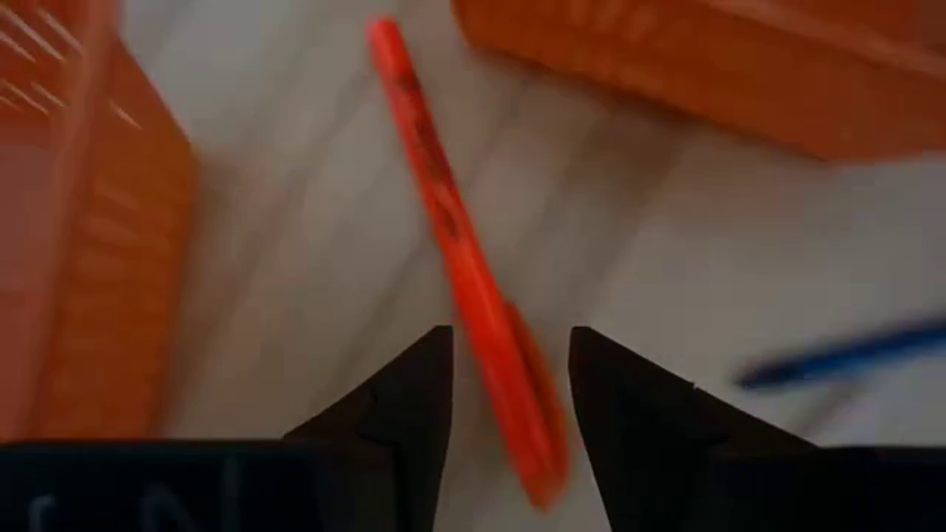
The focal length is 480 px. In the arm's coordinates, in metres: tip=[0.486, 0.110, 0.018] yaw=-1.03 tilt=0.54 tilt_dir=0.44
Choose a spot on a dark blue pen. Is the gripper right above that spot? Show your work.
Dark blue pen: at (849, 356)
Spot straight below the gripper: (513, 354)
Gap right in the image ≈ 0.097 m
Gap up in the image ≈ -0.001 m
Image right, in the arm's axes = (cos(yaw), sin(yaw)) = (cos(-1.03), sin(-1.03)) = (0.515, -0.857)
Image up, in the arm's axes = (-sin(yaw), cos(yaw)) = (0.857, 0.515)
Move = gap right × image right + gap up × image up = 0.097 × (0.515, -0.857) + (-0.001) × (0.857, 0.515) = (0.049, -0.084) m
New position = tip + move = (0.486, 0.110) + (0.049, -0.084) = (0.535, 0.026) m
Distance to move = √(0.049² + (-0.084)²) = 0.097 m
Lined up (within 0.02 m)? 0.097 ≥ 0.02, so no
